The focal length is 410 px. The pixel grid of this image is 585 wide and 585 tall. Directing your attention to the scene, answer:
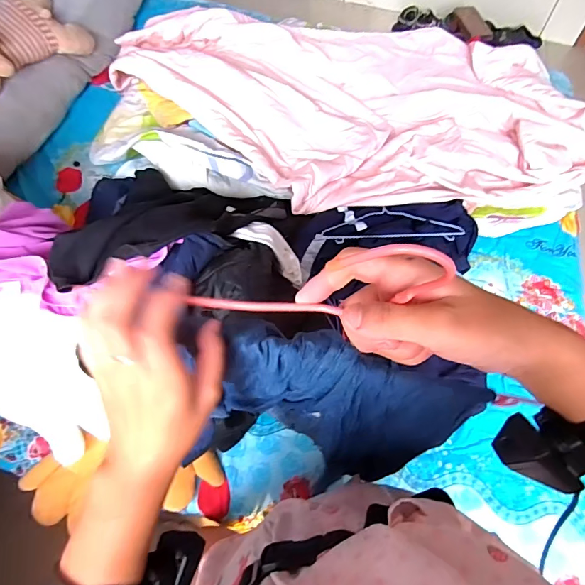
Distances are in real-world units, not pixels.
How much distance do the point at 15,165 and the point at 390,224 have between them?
3.736ft

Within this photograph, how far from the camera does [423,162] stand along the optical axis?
1242 mm

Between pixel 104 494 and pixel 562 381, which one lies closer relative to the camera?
pixel 562 381

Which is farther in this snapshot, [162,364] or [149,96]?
[149,96]

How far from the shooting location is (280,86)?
4.290ft

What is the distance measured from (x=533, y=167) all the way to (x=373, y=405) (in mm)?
1125

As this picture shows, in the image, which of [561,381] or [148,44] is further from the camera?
[148,44]

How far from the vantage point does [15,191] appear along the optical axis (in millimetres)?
1253

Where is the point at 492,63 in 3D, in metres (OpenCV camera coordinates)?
(0.680, -0.779, 1.382)

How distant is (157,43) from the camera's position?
1.476m

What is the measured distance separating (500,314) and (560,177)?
4.169 ft

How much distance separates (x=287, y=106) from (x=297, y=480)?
3.513ft

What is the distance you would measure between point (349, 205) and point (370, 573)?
1.030m

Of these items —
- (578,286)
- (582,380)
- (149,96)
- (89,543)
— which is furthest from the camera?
(149,96)

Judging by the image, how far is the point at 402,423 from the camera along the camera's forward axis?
16.13 inches

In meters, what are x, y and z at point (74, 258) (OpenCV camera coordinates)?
(-0.433, -0.069, 0.850)

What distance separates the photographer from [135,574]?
29.1 cm

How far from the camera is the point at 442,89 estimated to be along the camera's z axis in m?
1.345

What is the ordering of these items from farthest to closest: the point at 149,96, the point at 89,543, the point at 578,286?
the point at 149,96 > the point at 578,286 > the point at 89,543

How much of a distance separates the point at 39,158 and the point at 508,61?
1.563 metres

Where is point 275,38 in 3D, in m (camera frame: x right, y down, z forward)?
(-0.057, -0.902, 1.485)

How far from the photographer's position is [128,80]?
1.466 metres

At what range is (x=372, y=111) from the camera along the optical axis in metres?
1.416
